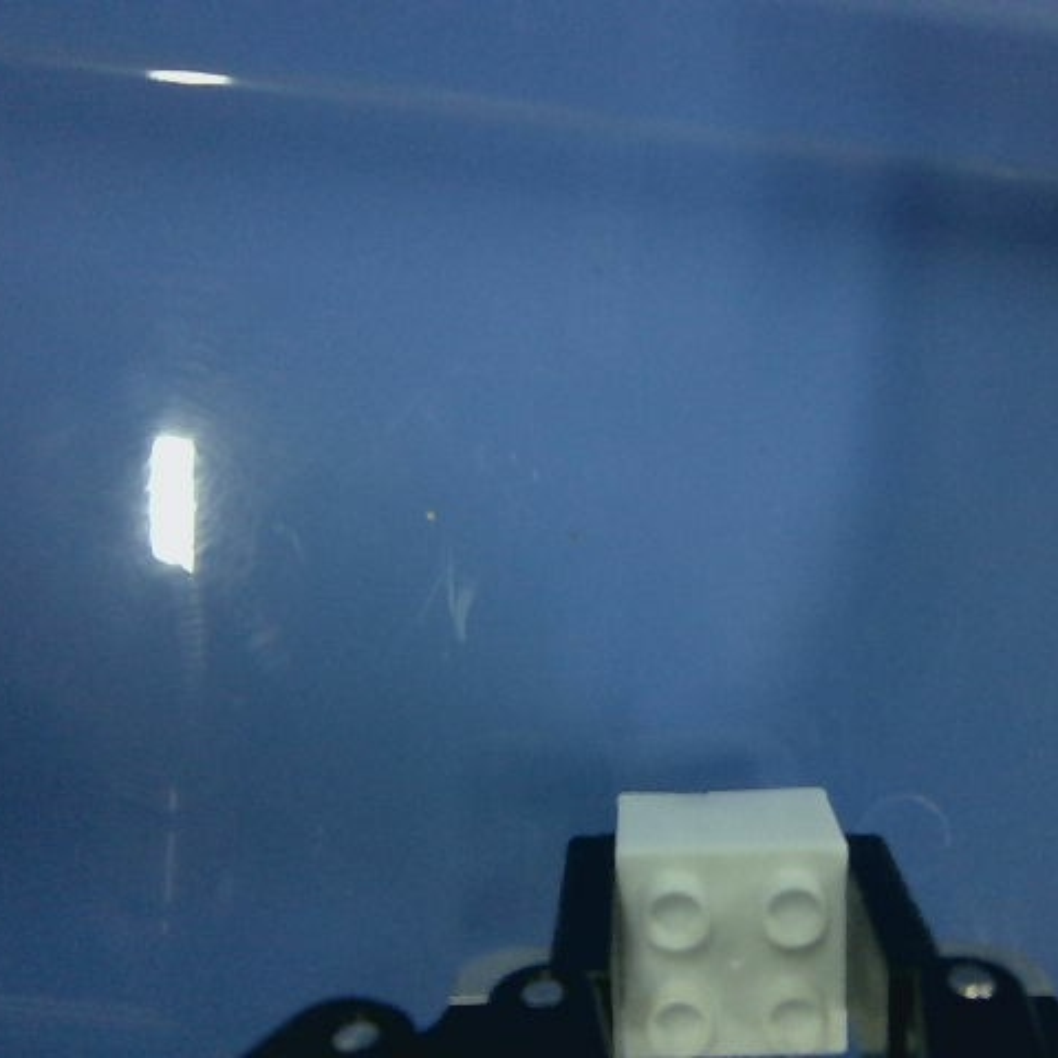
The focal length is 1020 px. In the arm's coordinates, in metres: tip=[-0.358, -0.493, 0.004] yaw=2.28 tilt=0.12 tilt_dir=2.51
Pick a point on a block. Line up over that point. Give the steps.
Block: pixel (730, 880)
Spot straight below the gripper: (724, 899)
Error right in the image ~ -0.002 m
Error up in the image ~ 0.011 m
Image right, in the arm's axes = (cos(yaw), sin(yaw)) = (cos(2.28), sin(2.28)) = (-0.651, 0.759)
Image up, in the arm's axes = (-sin(yaw), cos(yaw)) = (-0.759, -0.651)
Move = error right * image right + error up * image up = -0.002 * (-0.651, 0.759) + 0.011 * (-0.759, -0.651) = (-0.007, -0.009) m
New position = tip + move = (-0.358, -0.493) + (-0.007, -0.009) = (-0.365, -0.502) m
Distance to move = sqrt((-0.007)**2 + (-0.009)**2) = 0.011 m
Lined up before the move (within 0.02 m)? 0.011 < 0.02, so yes
